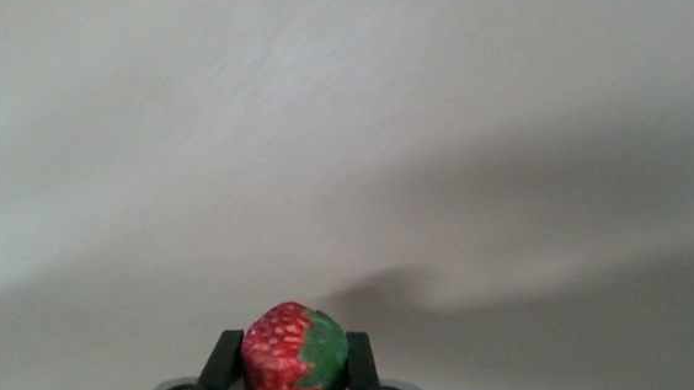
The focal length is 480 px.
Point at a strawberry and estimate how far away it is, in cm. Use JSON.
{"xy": [294, 350], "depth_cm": 13.1}
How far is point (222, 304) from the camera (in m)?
0.214
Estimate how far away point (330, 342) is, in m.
0.136
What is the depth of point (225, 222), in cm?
20.8
